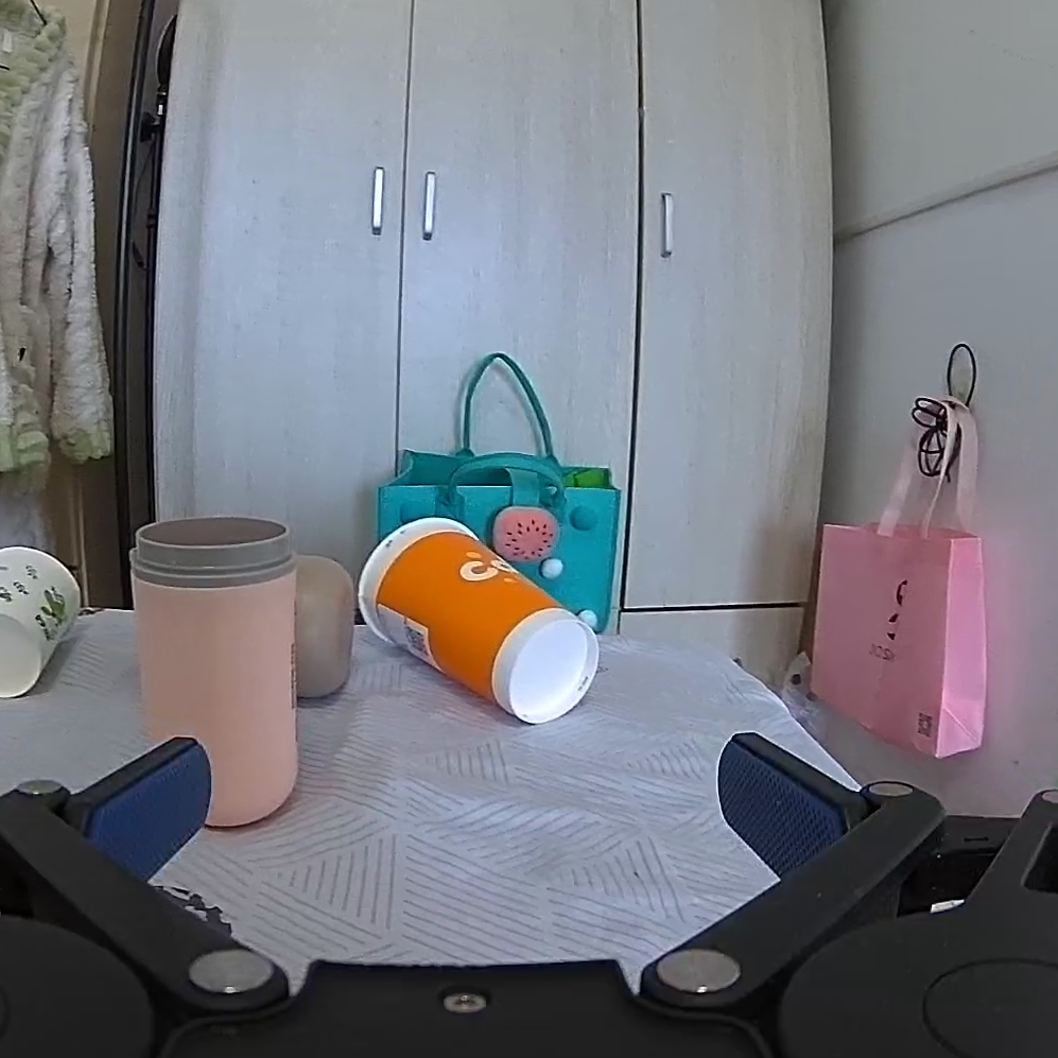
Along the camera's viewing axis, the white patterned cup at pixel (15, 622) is 37.0 centimeters out.
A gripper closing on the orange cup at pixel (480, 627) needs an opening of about 7.0 centimeters.
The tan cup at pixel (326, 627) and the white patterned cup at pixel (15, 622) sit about 16.8 centimeters from each other.
